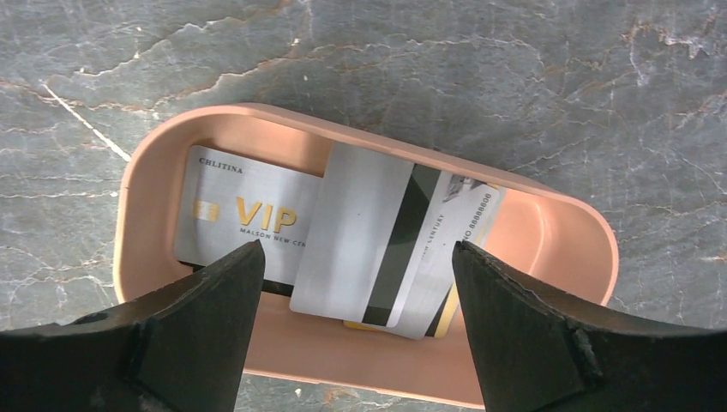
Question: Distance of point (615, 136) from the lens?
A) 17.7 centimeters
B) 10.7 centimeters
Answer: A)

Question: From where this photo was taken, how far away is point (712, 249)?
A) 20.3 centimeters
B) 13.3 centimeters
Answer: A)

Question: For this image, is point (388, 131) less than 10 centimeters away from the camera?
A) Yes
B) No
Answer: B)

Question: Order point (121, 65) and point (388, 312) by distance to the camera: which is closest?
A) point (388, 312)
B) point (121, 65)
Answer: B)

Question: Depth estimate for point (231, 98), please.
A) 6.7 centimeters
B) 15.5 centimeters
C) 4.4 centimeters
D) 10.2 centimeters
Answer: B)

Question: Could you estimate how far point (578, 63) is from the camera?
A) 5.9 centimeters
B) 11.7 centimeters
C) 16.4 centimeters
D) 8.3 centimeters
Answer: C)

Question: Determine the distance from point (578, 63) to point (615, 136).
A) 4.1 centimeters
B) 2.3 centimeters
C) 7.3 centimeters
D) 13.0 centimeters
Answer: A)

